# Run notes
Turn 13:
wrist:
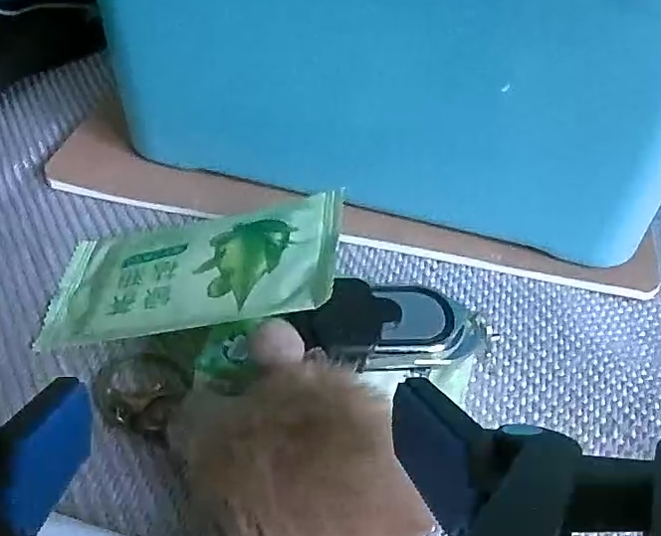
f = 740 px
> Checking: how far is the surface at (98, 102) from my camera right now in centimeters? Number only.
34
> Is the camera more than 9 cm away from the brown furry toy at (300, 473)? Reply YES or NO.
YES.
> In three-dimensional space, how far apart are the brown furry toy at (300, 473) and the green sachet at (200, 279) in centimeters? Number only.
9
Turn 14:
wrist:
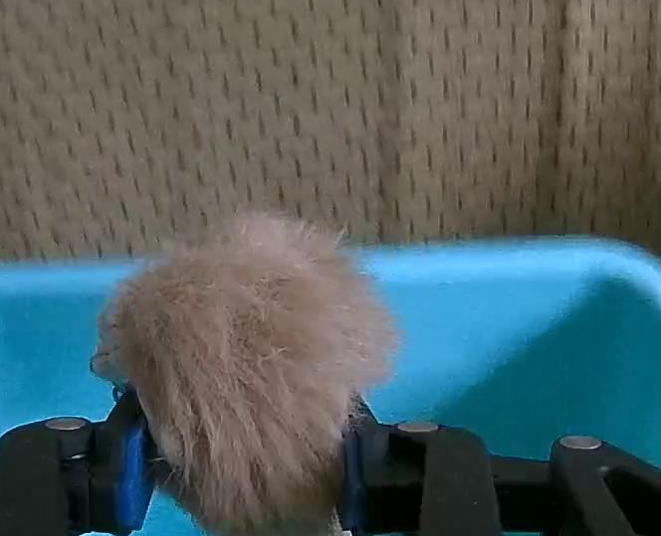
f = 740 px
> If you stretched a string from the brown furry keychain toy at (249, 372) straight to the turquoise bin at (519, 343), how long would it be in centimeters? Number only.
15
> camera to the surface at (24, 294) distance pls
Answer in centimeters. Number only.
23
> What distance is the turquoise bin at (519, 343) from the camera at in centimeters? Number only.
24
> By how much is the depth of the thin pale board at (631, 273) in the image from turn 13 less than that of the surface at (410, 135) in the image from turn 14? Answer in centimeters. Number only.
10
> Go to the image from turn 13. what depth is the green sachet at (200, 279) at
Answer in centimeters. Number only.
23
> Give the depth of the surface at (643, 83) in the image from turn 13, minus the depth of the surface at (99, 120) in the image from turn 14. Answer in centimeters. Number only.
-15
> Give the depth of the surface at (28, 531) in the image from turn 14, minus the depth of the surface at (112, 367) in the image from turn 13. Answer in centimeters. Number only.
-16
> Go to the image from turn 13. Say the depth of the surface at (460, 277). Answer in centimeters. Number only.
27
